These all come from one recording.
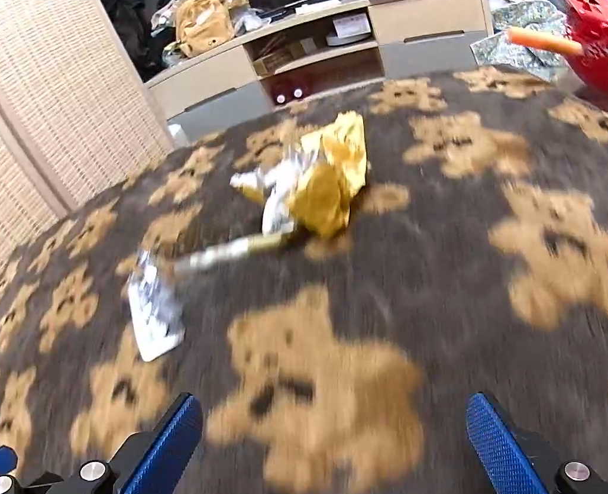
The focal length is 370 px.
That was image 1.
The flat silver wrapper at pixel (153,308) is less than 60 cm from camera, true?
yes
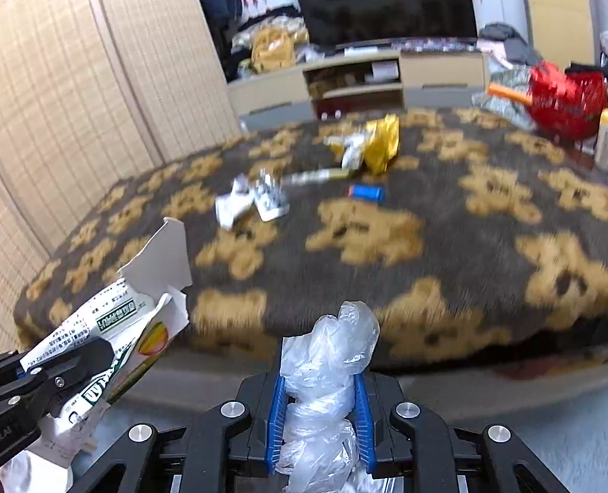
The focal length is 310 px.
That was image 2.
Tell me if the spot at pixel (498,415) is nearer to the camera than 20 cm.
no
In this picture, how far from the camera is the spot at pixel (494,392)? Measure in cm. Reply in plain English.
Along the camera's viewing axis, the spot at pixel (494,392) is 41.8 cm out.
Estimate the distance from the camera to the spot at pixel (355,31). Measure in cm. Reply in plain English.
Looking through the camera, the spot at pixel (355,31) is about 152.5 cm away.
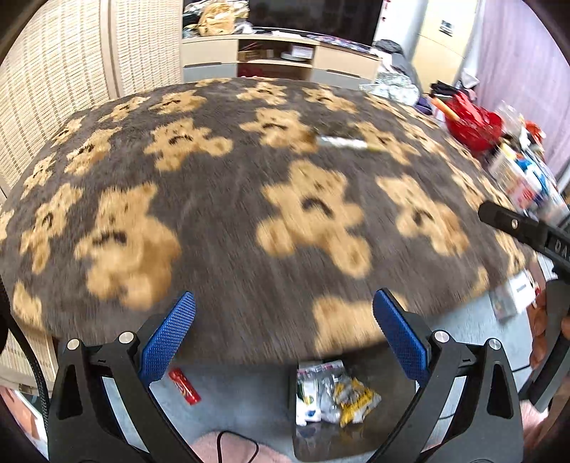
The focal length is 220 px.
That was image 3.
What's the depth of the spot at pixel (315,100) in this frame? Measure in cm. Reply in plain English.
The estimated depth of the spot at pixel (315,100) from the camera is 37.5 cm.
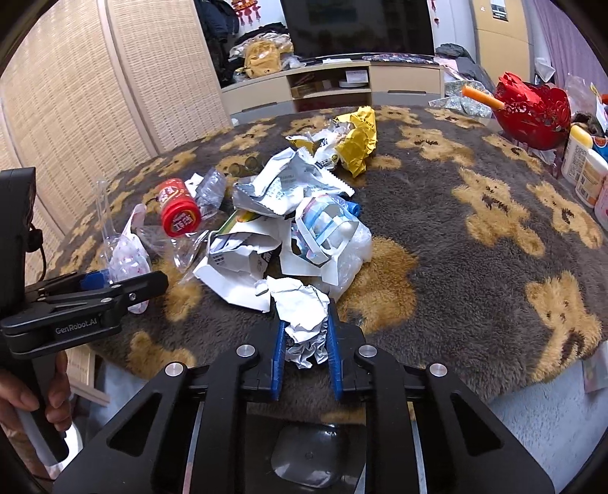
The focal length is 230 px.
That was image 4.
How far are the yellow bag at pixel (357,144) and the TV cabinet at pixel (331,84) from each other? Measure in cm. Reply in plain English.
The yellow bag at pixel (357,144) and the TV cabinet at pixel (331,84) are 150.2 cm apart.
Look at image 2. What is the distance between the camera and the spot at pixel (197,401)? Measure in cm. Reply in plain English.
Measured from the camera, the spot at pixel (197,401) is 55.0 cm away.
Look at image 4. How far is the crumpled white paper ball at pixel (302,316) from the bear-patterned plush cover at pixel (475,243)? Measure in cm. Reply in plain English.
A string stretched from the crumpled white paper ball at pixel (302,316) to the bear-patterned plush cover at pixel (475,243) would measure 14.6 cm.
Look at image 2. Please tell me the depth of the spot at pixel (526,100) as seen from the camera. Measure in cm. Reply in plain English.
The camera is separated from the spot at pixel (526,100) by 41.9 cm.
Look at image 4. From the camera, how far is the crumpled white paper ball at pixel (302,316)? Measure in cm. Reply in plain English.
Measured from the camera, the crumpled white paper ball at pixel (302,316) is 11.0 cm away.
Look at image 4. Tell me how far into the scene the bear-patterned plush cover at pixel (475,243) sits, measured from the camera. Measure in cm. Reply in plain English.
The photo places the bear-patterned plush cover at pixel (475,243) at a depth of 14.8 cm.
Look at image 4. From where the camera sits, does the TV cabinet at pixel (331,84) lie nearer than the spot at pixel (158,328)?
no
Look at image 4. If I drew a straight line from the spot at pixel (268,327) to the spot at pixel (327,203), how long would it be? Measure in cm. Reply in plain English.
A string stretched from the spot at pixel (268,327) to the spot at pixel (327,203) would measure 7.5 cm.
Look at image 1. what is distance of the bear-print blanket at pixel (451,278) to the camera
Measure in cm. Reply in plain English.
The bear-print blanket at pixel (451,278) lies at roughly 19.5 cm from the camera.
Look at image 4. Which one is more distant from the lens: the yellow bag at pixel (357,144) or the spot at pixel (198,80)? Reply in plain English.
Looking at the yellow bag at pixel (357,144) and the spot at pixel (198,80), the one further back is the spot at pixel (198,80).
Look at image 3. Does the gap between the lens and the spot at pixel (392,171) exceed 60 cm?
no
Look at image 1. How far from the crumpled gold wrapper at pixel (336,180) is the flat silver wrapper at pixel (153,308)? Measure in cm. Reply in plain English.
The direct distance between the flat silver wrapper at pixel (153,308) and the crumpled gold wrapper at pixel (336,180) works out to 16.0 cm.
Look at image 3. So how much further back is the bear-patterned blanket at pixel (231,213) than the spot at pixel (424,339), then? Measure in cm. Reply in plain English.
Along the optical axis, the bear-patterned blanket at pixel (231,213) is offset behind the spot at pixel (424,339) by 11.8 cm.
